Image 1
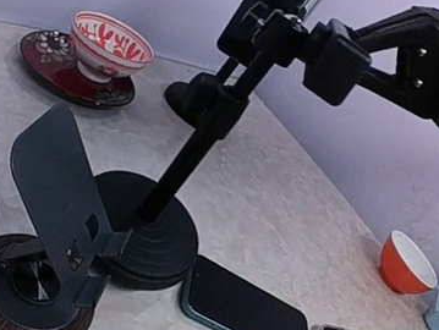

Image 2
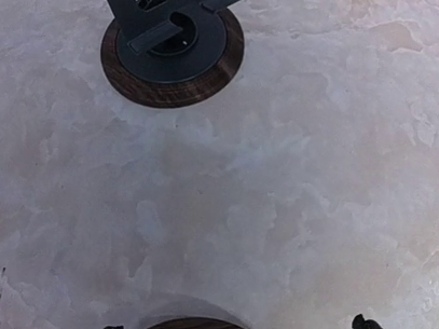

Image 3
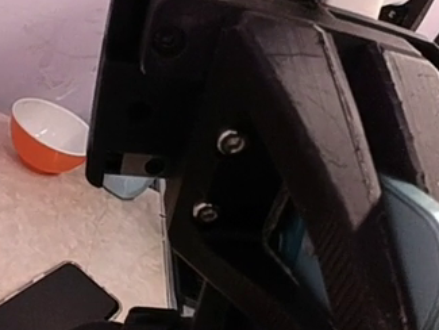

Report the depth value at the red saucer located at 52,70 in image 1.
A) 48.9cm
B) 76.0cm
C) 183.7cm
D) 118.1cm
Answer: A)
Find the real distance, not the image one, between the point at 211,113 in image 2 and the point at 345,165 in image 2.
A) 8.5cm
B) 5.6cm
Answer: A)
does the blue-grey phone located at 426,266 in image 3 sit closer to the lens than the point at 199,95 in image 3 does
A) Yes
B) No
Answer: A)
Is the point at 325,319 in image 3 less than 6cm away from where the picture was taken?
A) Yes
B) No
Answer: B)
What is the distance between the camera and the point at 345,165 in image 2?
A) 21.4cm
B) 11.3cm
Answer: A)
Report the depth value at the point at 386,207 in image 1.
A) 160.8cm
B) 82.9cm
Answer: B)
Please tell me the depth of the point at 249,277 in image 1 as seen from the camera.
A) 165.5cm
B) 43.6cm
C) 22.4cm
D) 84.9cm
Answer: B)
